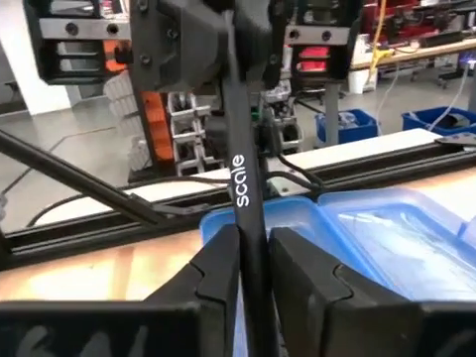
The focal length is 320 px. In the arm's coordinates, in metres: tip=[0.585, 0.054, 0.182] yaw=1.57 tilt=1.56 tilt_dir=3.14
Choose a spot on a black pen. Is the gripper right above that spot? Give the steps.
Black pen: pixel (239, 183)
Where the gripper would land: (252, 235)
Gap right in the image ≈ -0.001 m
Gap up in the image ≈ 0.000 m
Image right, in the arm's axes = (cos(yaw), sin(yaw)) = (cos(1.57), sin(1.57)) = (0.001, 1.000)
Image up, in the arm's axes = (-sin(yaw), cos(yaw)) = (-1.000, 0.001)
Move = gap right × image right + gap up × image up = -0.001 × (0.001, 1.000) + 0.000 × (-1.000, 0.001) = (0.000, -0.001) m
Goal = tip + move = (0.585, 0.054) + (0.000, -0.001) = (0.585, 0.053) m
Distance to move = √(0.000² + (-0.001)²) = 0.001 m
Lined up (within 0.02 m)? 0.001 < 0.02, so yes
